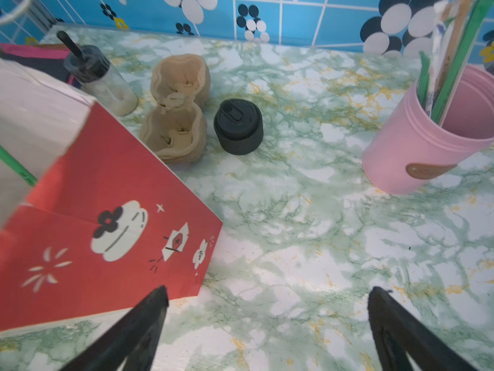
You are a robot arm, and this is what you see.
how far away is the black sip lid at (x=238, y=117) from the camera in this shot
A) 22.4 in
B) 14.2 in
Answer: B
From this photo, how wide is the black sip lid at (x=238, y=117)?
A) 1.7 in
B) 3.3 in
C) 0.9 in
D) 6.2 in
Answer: B
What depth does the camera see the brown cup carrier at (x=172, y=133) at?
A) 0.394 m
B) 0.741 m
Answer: A
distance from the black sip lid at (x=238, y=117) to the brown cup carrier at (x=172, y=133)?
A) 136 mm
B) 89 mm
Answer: A
